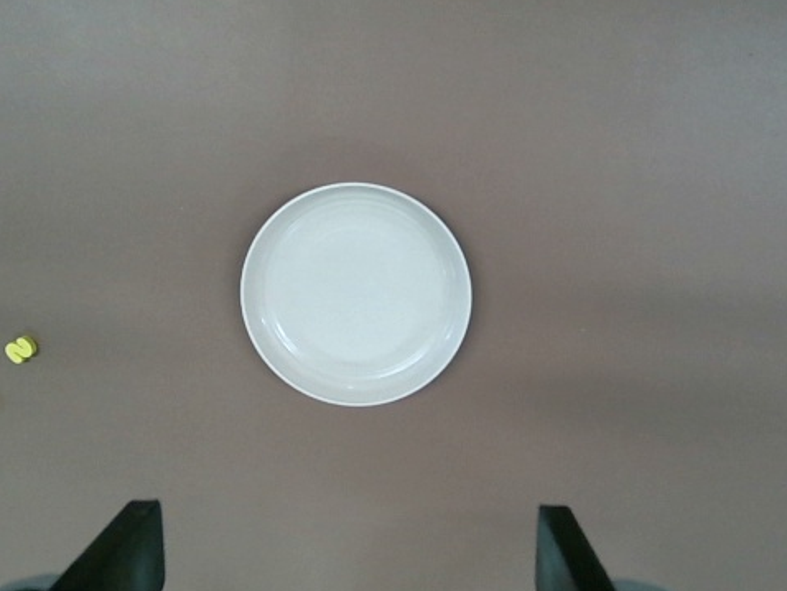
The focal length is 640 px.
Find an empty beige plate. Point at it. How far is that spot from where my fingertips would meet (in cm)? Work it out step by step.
Where the fingertips would meet: pixel (355, 519), depth ≈ 16.4 cm
Empty beige plate: pixel (356, 293), depth ≈ 56.7 cm
Ahead = object depth - fingertip depth = 56.7 - 16.4 = 40.3 cm
Right of the fingertips ≈ -2.6 cm
Down from the fingertips ≈ -5.4 cm
Straight-line distance = √(ahead² + right² + down²) = √(40.3² + (-2.6)² + (-5.4)²) = 40.7 cm
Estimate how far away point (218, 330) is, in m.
0.584
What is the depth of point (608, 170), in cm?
54.1
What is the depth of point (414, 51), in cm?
52.2
